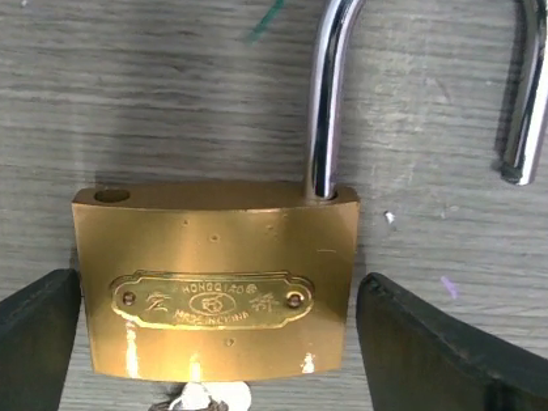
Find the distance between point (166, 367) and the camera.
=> ~141 mm
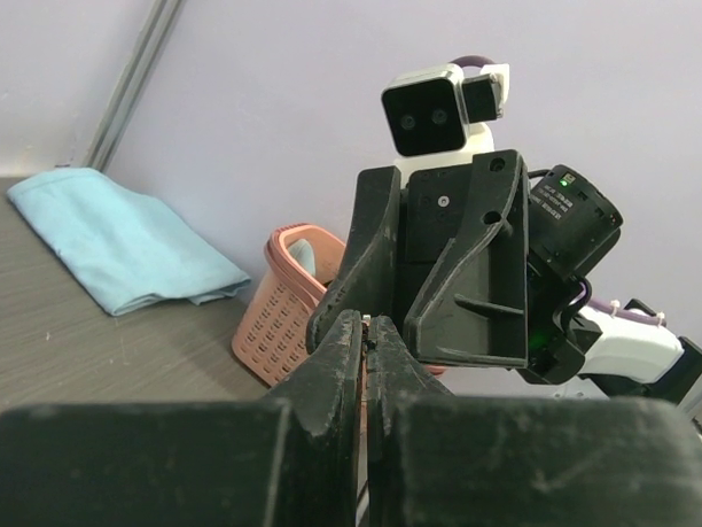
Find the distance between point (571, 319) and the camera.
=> ~347 mm
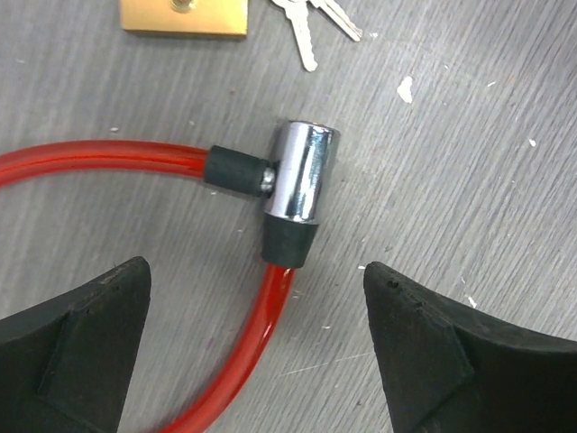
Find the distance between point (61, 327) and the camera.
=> ~79 mm
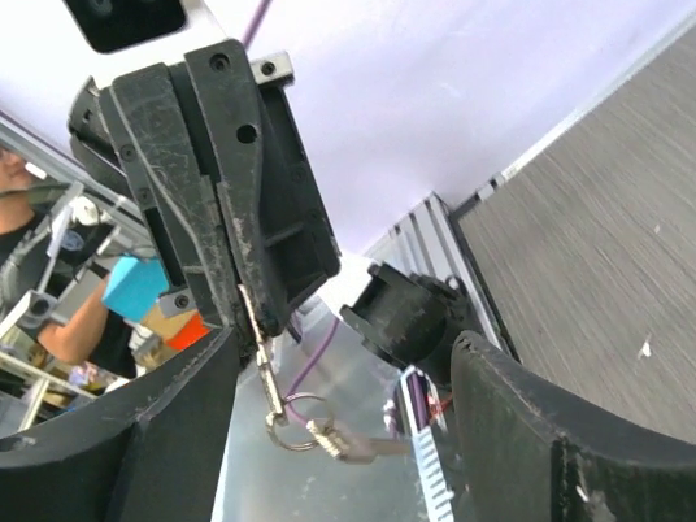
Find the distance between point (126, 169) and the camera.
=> ~219 mm
